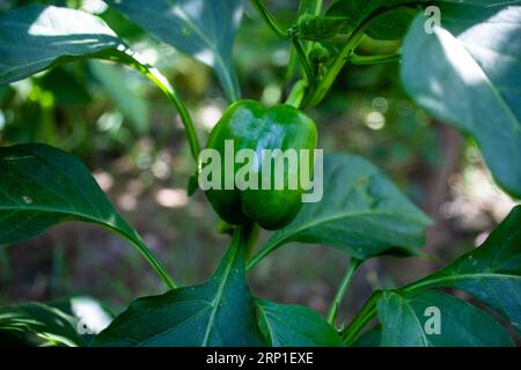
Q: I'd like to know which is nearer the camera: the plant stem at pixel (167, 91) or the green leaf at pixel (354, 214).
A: The nearer one is the plant stem.
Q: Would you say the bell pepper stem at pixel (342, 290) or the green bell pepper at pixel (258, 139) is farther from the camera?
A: My answer is the bell pepper stem.
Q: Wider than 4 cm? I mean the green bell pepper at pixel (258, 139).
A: Yes
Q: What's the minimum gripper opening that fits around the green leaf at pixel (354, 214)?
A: Best guess: 7.8 cm.
